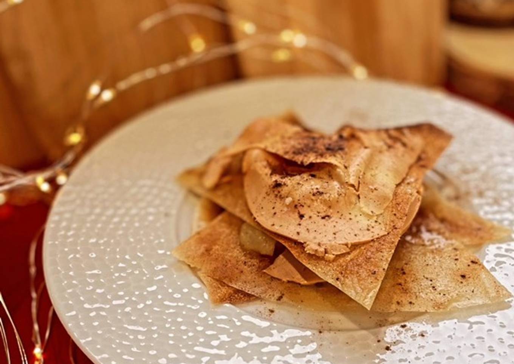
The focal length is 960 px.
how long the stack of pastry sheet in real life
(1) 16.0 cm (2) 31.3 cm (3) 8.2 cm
1
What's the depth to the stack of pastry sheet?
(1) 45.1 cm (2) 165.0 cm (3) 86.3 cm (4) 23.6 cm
1
